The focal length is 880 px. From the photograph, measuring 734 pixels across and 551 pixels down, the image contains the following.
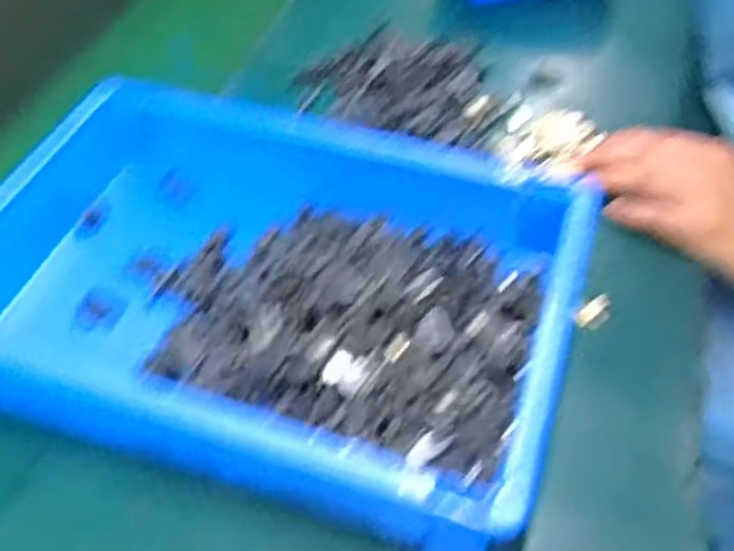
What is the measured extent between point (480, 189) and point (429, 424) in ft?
0.50

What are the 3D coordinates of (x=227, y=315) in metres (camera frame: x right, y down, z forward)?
(-0.074, 0.021, 0.466)

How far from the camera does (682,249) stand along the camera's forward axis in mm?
545

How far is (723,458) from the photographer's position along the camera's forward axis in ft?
2.17

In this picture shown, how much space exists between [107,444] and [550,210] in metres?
0.26

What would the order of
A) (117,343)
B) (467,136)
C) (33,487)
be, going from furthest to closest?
1. (467,136)
2. (117,343)
3. (33,487)

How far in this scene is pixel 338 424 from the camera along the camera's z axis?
41.7 centimetres

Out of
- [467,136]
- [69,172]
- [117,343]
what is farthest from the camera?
[467,136]

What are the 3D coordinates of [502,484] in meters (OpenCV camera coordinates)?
(0.053, 0.082, 0.357)

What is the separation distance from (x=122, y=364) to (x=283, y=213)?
138 millimetres

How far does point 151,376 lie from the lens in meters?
0.44

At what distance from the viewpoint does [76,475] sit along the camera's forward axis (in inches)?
16.02

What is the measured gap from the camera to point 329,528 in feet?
1.32

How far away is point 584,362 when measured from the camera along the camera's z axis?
477 mm

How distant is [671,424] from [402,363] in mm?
137

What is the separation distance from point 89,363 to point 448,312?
18.4 centimetres

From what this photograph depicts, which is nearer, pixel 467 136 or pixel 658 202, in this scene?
pixel 658 202

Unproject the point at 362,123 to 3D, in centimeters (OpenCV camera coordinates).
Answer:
(-0.3, -10.3, 58.8)

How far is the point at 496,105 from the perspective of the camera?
620 mm

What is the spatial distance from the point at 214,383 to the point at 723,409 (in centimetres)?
40.5

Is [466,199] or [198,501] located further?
[466,199]

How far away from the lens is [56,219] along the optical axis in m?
0.50

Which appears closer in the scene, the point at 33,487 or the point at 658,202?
the point at 33,487
